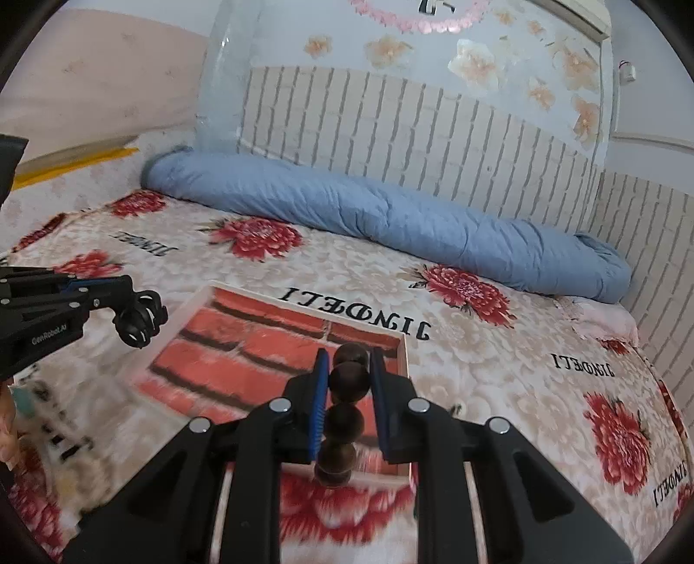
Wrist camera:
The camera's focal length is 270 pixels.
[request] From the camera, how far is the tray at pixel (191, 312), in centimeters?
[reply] 35.9 cm
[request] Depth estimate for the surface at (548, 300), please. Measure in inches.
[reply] 28.3 in
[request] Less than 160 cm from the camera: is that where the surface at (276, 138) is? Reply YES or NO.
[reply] YES
